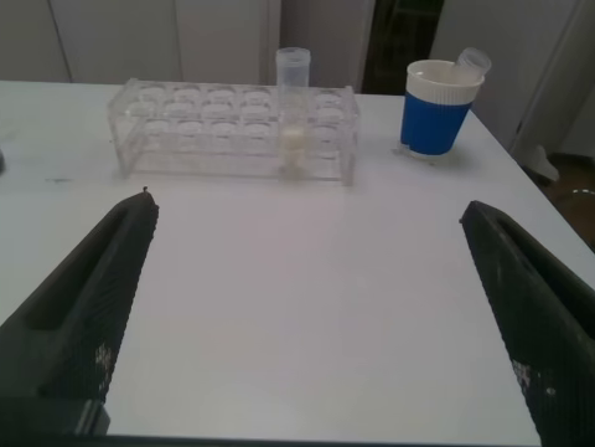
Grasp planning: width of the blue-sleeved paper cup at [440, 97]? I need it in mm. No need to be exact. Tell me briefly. Best guess: 65 mm.
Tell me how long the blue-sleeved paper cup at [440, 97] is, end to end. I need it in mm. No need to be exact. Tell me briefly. My estimate is 103 mm.
